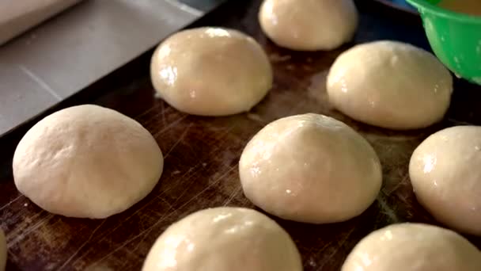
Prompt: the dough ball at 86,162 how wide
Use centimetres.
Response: 8.5 cm

